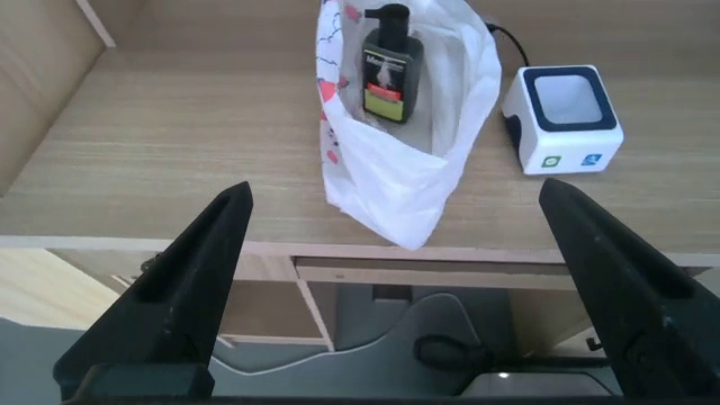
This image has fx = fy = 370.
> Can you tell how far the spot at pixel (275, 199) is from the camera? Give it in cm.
38.4 cm
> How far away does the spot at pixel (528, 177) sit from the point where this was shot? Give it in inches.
15.6 in
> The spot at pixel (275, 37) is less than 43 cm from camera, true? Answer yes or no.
no
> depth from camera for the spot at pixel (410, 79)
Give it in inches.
15.0 in
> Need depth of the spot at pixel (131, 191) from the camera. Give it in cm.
39.6 cm
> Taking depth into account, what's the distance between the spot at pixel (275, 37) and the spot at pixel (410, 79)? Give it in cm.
26.0 cm
